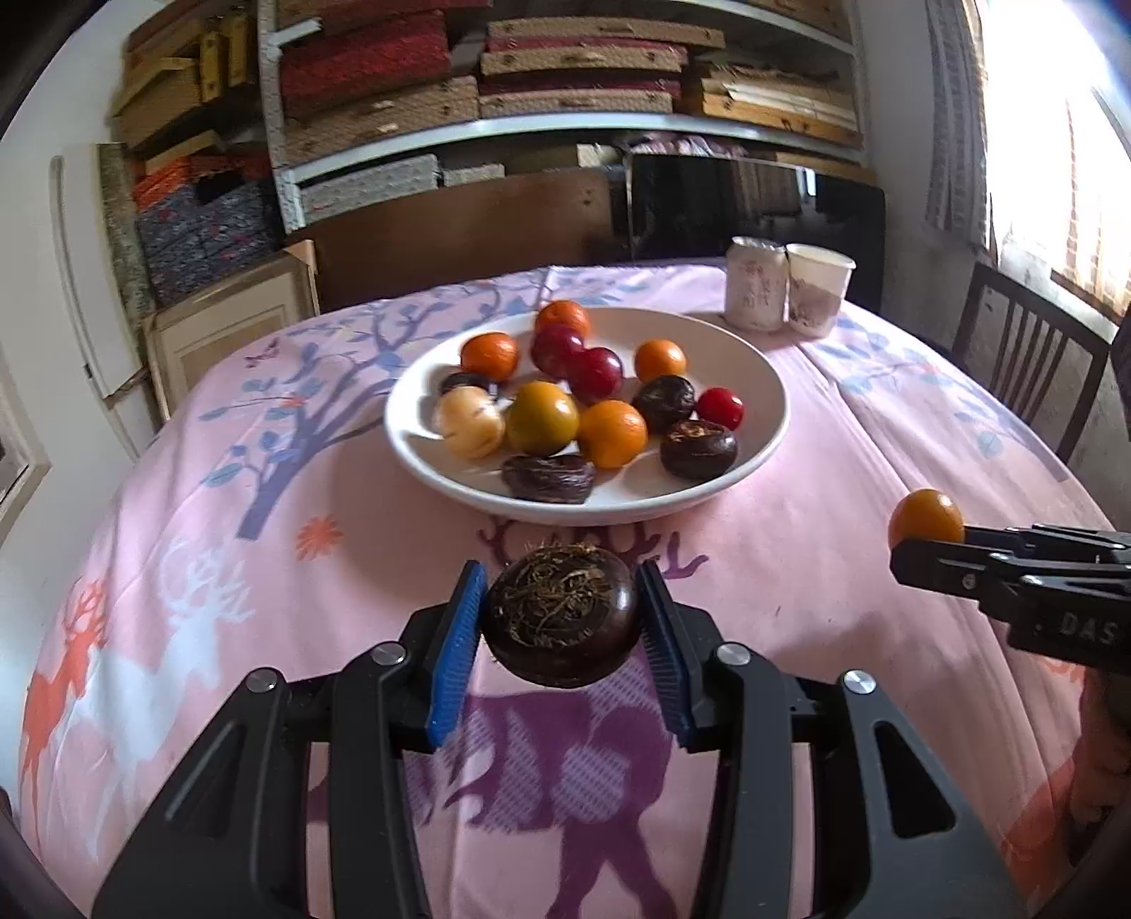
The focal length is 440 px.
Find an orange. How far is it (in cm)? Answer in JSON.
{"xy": [614, 432], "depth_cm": 22.0}
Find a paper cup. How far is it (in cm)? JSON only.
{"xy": [818, 272], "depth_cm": 33.1}
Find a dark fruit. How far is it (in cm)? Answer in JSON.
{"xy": [559, 620], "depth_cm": 9.9}
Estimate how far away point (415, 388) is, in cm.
28.6
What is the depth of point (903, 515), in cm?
13.2
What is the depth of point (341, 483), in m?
0.256
